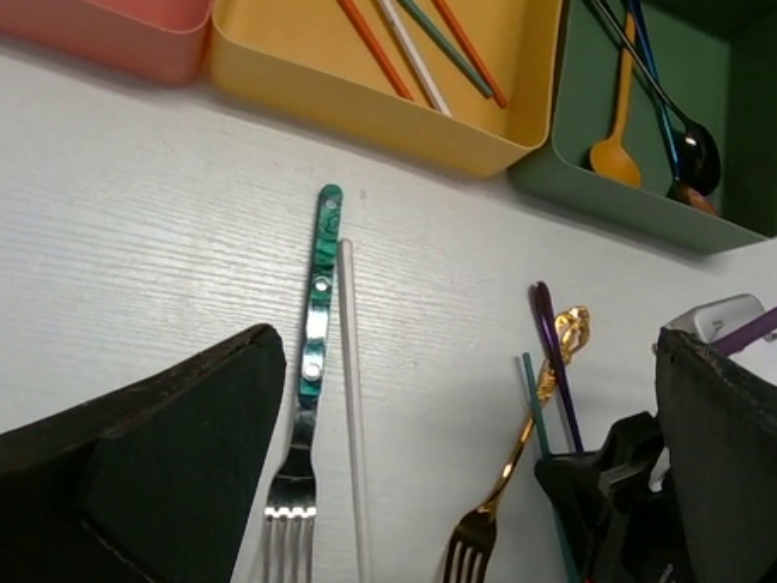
**Question:** What distance is the white chopstick at (354,433) from the robot's fingertips? Give it in millimetres. No need to be exact.
**Answer:** 228

